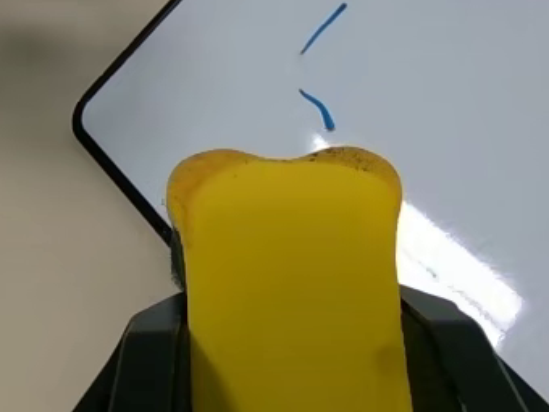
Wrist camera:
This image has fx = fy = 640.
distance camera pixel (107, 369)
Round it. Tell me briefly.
The z-distance from the camera to pixel (107, 369) is 0.07 m.
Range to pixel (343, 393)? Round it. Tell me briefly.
The z-distance from the camera to pixel (343, 393) is 0.08 m.
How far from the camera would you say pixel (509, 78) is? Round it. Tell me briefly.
The distance between the lens and pixel (509, 78) is 0.19 m.
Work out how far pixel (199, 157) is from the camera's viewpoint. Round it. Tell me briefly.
Relative to the camera, pixel (199, 157) sits at a depth of 0.09 m.
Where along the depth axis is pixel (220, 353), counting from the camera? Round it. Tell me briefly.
Measured from the camera, pixel (220, 353) is 0.08 m away.
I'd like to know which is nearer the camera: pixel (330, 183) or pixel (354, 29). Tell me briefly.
Looking at pixel (330, 183) and pixel (354, 29), what sits nearer the lens is pixel (330, 183).
